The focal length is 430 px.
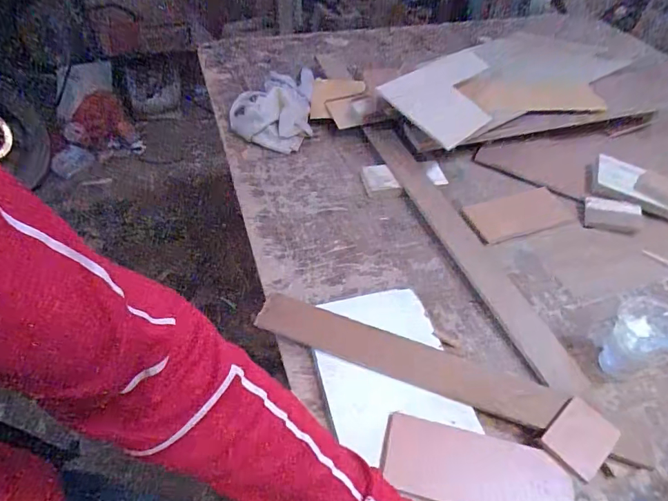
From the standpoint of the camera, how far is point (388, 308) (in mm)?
559

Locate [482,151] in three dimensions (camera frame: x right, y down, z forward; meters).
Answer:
(0.284, -0.189, 0.826)

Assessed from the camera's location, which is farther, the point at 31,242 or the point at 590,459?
the point at 590,459

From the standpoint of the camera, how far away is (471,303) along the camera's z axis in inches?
24.06

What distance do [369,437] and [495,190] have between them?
0.511 m

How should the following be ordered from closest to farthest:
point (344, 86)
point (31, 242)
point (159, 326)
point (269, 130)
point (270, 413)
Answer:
point (31, 242) → point (159, 326) → point (270, 413) → point (269, 130) → point (344, 86)

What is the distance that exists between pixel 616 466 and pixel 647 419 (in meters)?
0.081

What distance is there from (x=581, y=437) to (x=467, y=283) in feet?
0.788

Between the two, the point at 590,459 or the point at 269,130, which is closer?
the point at 590,459

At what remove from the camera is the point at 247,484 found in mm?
323

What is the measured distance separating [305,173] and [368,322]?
1.162 ft

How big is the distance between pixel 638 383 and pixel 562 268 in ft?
0.623

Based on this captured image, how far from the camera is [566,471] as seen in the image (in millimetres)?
434

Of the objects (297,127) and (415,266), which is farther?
(297,127)

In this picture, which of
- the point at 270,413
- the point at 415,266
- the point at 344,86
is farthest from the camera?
the point at 344,86

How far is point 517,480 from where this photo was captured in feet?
1.410

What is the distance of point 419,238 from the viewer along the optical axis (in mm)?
686

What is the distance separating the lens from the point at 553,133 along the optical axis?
858 mm

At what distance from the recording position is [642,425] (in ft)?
1.649

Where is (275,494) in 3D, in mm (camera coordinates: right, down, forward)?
(-44, 186, 327)

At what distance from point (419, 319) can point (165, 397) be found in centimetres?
34.7

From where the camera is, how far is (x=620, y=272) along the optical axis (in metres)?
0.663

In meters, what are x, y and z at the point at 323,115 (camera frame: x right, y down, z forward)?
(-0.023, -0.281, 0.895)
